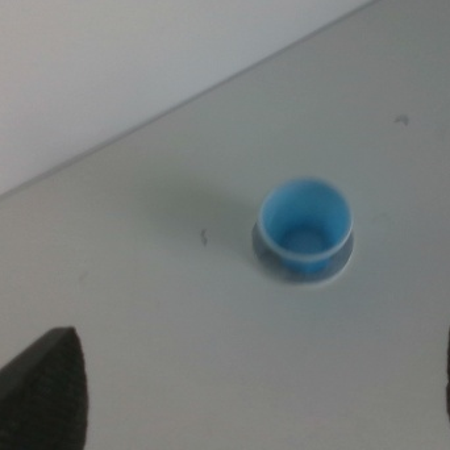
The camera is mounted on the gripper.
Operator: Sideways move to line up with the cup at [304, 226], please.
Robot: 0.043 meters right
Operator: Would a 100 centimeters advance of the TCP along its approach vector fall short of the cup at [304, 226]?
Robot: No
